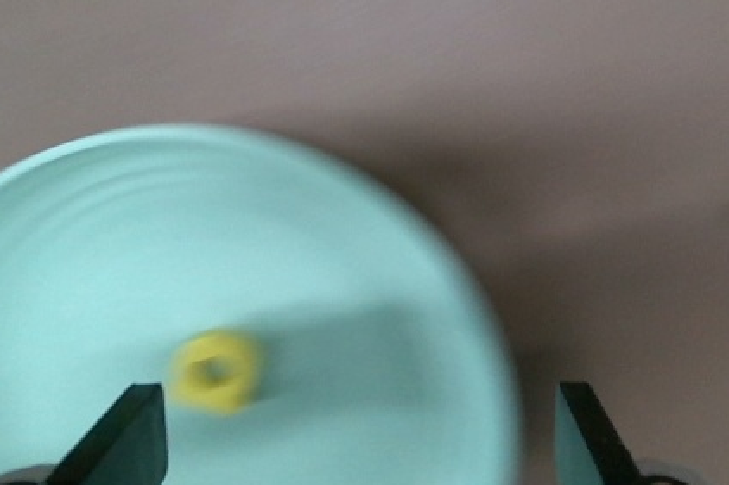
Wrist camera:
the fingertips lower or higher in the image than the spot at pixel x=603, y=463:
higher
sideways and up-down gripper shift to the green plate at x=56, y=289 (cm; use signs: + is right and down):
[-10, -1]
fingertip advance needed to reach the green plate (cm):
5
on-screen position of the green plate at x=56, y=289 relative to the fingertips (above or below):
above
